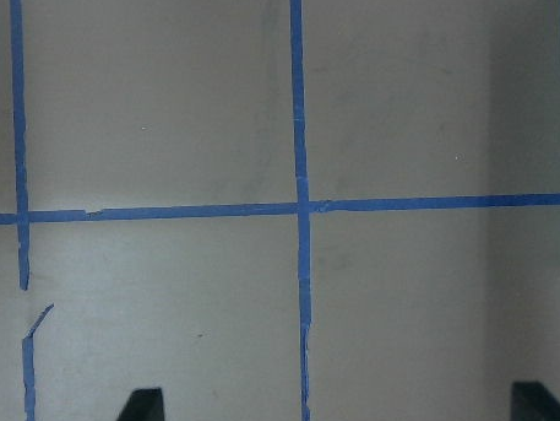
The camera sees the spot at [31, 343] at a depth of 51.5cm.
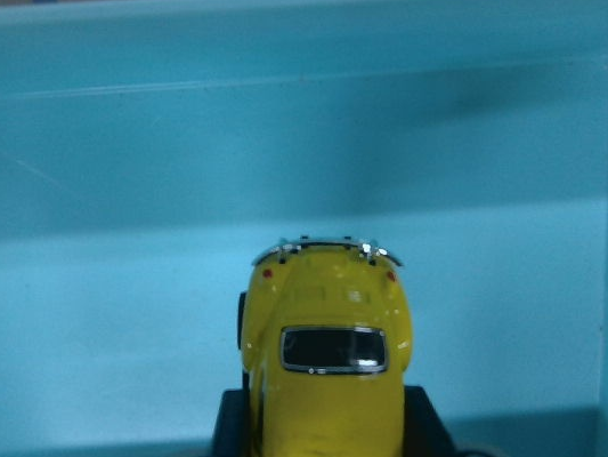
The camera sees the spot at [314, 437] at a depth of 12.9cm.
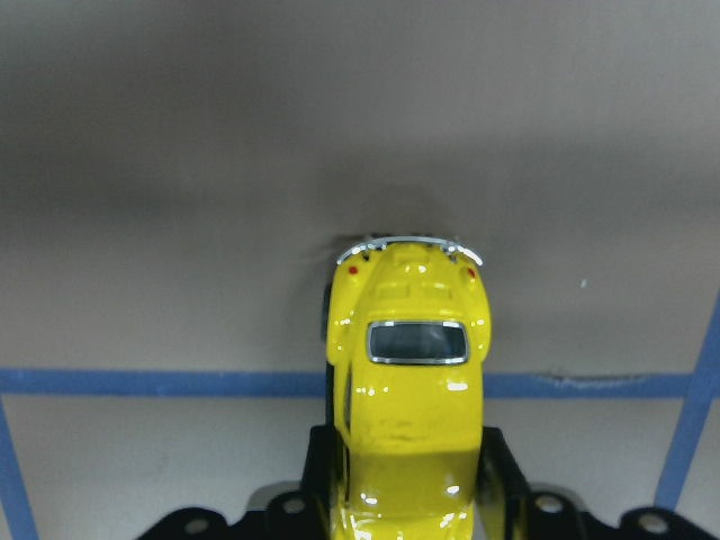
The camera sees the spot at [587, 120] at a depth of 15.0cm.
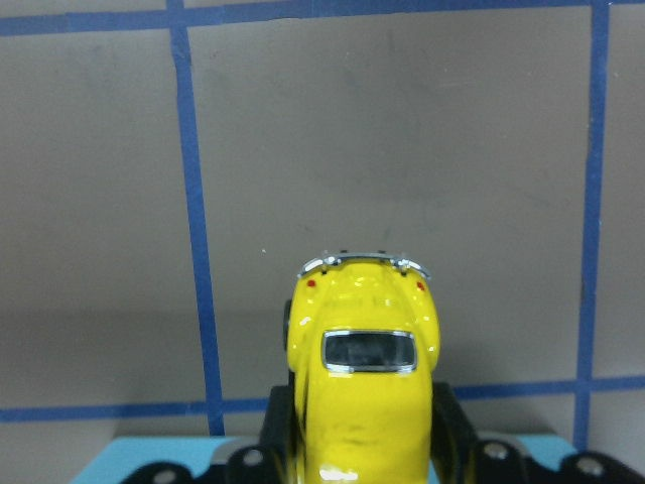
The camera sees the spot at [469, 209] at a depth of 28.4cm.
